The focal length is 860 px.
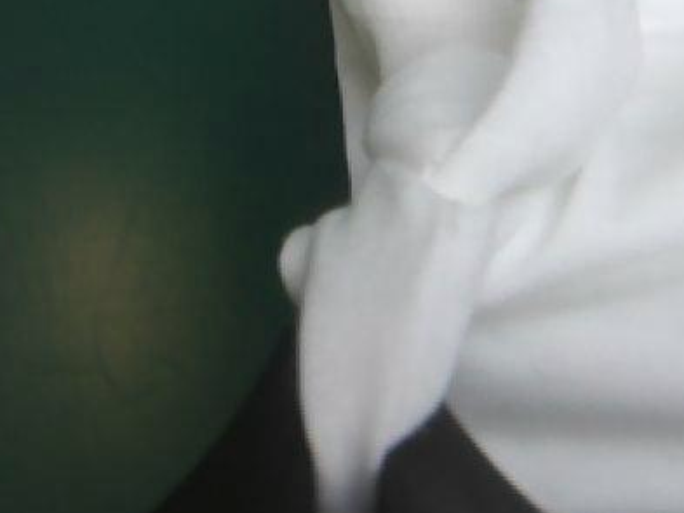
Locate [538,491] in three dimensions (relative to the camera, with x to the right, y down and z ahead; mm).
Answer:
(41, 48, 186)

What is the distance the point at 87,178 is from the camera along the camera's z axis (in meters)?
0.224

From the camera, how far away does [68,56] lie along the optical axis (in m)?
0.220

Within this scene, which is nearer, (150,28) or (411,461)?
(411,461)

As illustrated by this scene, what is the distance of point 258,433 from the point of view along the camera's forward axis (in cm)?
9.0

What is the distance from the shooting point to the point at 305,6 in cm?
20.9

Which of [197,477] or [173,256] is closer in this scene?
[197,477]

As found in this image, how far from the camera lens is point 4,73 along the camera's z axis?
22.3 cm

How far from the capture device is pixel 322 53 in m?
0.210

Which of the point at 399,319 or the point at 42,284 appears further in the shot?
the point at 42,284

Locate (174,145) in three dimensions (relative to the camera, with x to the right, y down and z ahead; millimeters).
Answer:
(-43, -29, 219)

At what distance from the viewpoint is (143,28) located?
0.708 feet

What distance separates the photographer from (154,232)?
0.733 ft

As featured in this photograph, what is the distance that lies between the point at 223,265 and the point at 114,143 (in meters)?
0.043

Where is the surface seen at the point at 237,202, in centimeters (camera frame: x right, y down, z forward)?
(-2.7, -1.4, 21.9)

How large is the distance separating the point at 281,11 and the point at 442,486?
155 millimetres

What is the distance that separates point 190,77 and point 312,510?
156mm

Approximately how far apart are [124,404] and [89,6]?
0.342 ft

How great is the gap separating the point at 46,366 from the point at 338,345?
0.154 metres

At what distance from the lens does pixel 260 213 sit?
21.9cm

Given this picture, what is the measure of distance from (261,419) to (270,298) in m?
0.129
